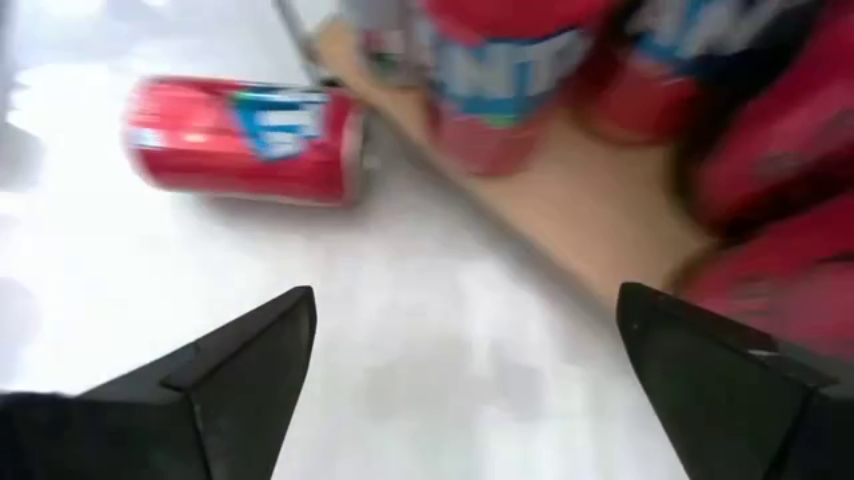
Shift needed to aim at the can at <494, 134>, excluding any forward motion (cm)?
right: 2 cm; up: 3 cm
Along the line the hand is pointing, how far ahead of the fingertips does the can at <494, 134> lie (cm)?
approximately 9 cm
